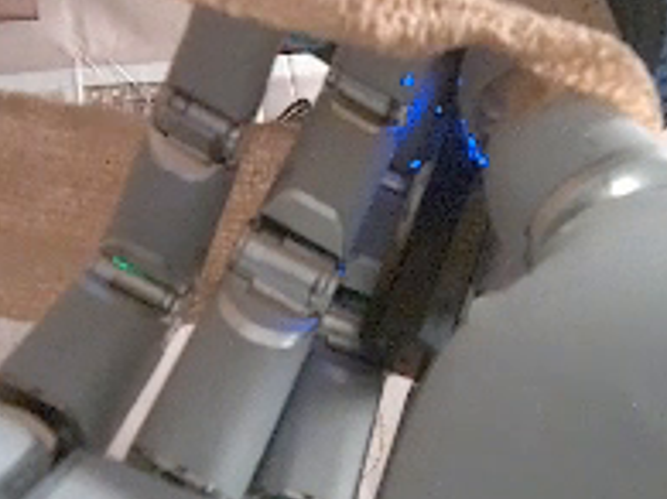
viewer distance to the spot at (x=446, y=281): 130 millimetres.
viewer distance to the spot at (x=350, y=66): 117 millimetres.
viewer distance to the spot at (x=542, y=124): 100 millimetres.
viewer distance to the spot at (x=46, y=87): 712 millimetres.
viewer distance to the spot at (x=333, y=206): 114 millimetres.
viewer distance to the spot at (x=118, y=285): 113 millimetres.
